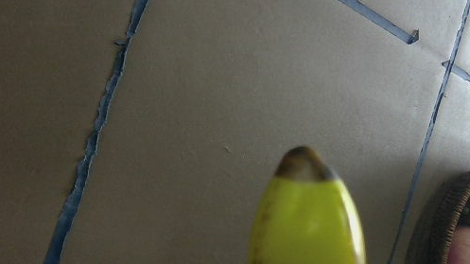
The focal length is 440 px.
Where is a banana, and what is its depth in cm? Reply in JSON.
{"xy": [306, 248], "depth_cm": 12.8}
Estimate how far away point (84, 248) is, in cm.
29.8
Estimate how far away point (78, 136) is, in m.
0.284
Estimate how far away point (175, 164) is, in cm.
33.1
